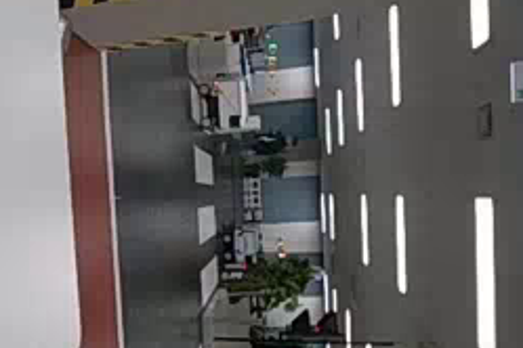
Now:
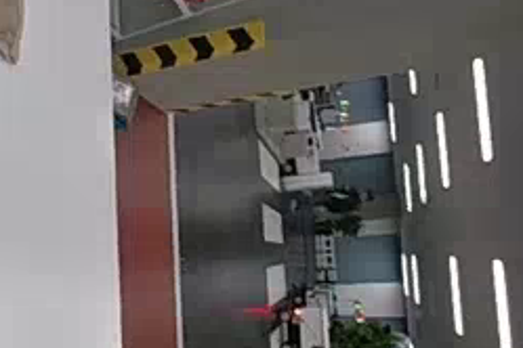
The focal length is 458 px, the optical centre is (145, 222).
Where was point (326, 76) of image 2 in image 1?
[256, 19]
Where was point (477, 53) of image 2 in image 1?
[393, 0]
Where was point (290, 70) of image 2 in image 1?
[223, 9]
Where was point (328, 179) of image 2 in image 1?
[256, 122]
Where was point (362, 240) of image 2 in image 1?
[286, 181]
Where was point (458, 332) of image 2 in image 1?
[365, 262]
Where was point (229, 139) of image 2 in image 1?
[162, 80]
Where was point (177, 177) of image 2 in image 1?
[111, 117]
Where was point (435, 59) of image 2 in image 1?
[356, 4]
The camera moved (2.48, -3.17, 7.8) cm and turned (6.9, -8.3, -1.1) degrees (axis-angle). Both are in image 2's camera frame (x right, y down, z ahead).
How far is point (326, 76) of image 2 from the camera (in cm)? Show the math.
Match in image 1: (256, 19)
Lens distortion: small
Corrected for the turn = (256, 19) rotated by (-6.9, 8.3, 1.1) degrees = (326, 77)
Disparity in y = 77 - 76 = 1 px, too small to triangulate
Depth ≈ 254.2 cm
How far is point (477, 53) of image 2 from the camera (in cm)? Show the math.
Match in image 1: (393, 0)
Lens distortion: small
Corrected for the turn = (393, 0) rotated by (-6.9, 8.3, 1.1) degrees = (475, 53)
Disparity in x = 475 - 477 = -2 px, too small to triangulate
Depth ≈ 230.9 cm
